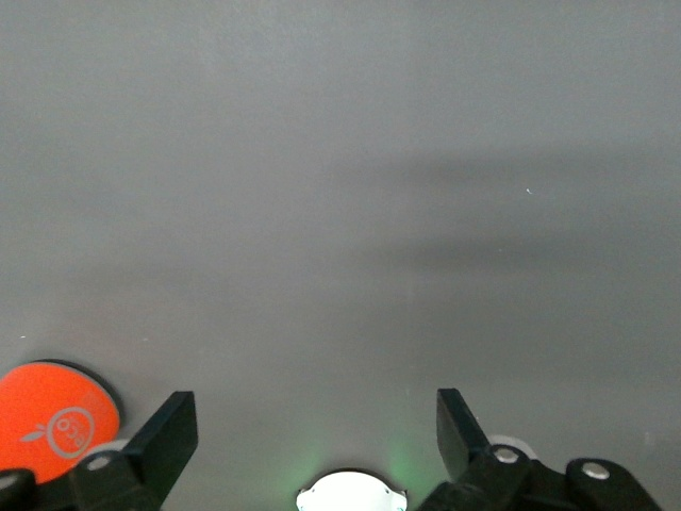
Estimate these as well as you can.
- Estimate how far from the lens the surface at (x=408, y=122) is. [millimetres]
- The surface at (x=408, y=122) sits about 448 millimetres away.
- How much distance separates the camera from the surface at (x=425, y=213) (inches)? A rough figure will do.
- Maybe 19 inches.
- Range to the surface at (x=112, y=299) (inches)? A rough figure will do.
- I'd say 22 inches.
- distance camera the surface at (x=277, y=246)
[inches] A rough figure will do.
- Close to 20 inches.
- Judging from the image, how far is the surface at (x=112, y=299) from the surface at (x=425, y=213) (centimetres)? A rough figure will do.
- approx 44 centimetres
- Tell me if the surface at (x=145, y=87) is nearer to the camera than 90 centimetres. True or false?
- true
